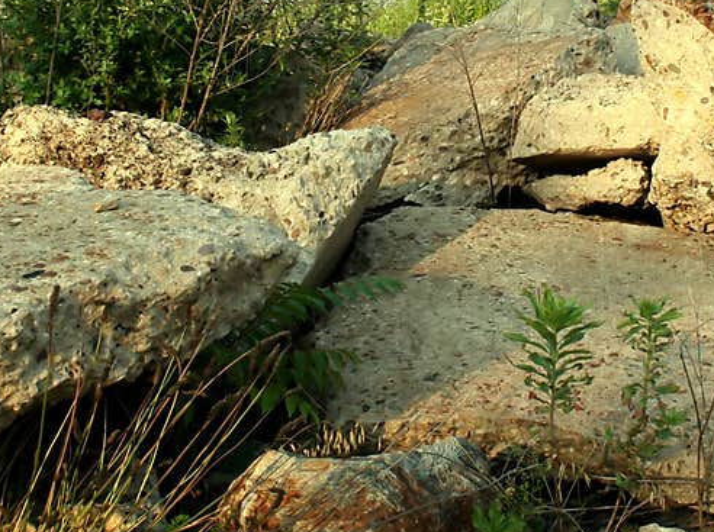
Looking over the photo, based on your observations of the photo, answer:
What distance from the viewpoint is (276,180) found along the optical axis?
562 centimetres

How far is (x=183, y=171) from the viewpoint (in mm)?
5806

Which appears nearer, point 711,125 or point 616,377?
point 616,377

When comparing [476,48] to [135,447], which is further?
[476,48]

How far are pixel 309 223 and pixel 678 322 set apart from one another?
1658 mm

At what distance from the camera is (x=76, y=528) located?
3.72 m

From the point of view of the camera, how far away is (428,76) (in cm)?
825

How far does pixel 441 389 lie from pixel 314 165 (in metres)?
1.30

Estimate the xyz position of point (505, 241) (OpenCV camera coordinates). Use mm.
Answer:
(734, -122, 6150)

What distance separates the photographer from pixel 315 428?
4.77 m

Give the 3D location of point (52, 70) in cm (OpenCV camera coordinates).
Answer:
(-174, -113, 725)

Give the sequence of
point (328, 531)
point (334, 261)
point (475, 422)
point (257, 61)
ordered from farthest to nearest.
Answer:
point (257, 61) > point (334, 261) > point (475, 422) > point (328, 531)

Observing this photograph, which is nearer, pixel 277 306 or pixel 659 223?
pixel 277 306

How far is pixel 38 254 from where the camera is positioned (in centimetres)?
413

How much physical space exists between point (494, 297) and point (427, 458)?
5.26 ft

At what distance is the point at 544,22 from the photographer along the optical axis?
34.4 ft

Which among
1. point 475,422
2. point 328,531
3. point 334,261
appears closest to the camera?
point 328,531

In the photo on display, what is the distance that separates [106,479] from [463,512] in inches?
44.6

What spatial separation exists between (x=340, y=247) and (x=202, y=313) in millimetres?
1879

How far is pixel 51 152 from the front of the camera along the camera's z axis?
593cm

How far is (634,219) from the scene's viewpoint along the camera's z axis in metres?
6.76

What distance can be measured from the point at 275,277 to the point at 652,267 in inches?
91.0

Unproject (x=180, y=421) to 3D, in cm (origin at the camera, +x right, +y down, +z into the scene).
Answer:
(-62, 55, 446)
